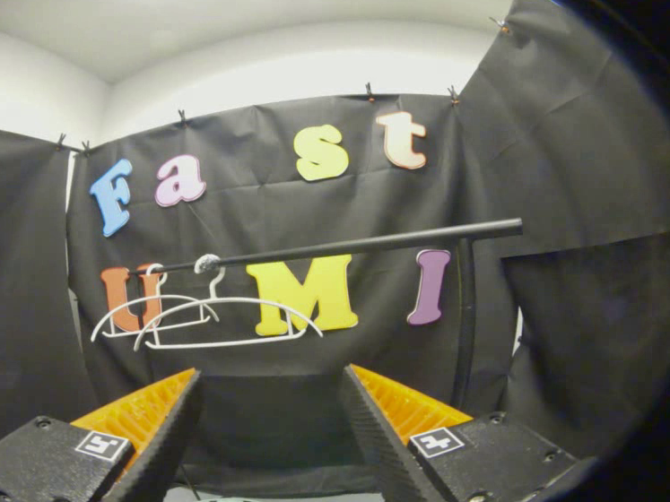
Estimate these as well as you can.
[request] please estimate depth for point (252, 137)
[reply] Approx. 103.2 centimeters
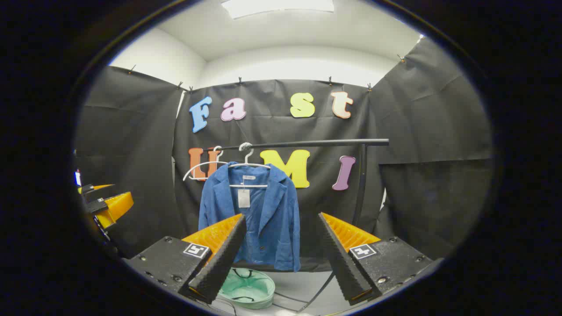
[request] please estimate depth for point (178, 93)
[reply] Approx. 92.7 centimeters
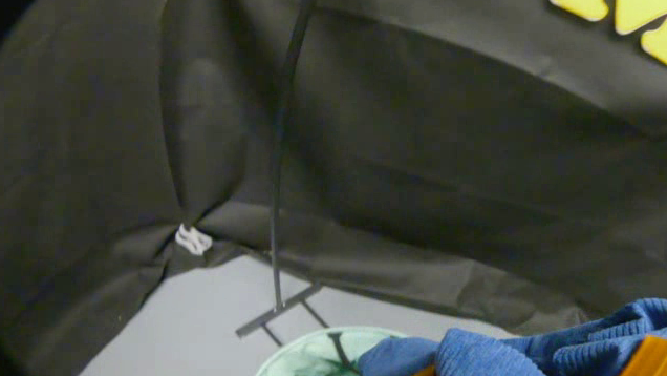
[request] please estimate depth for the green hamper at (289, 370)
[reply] Approx. 41.9 centimeters
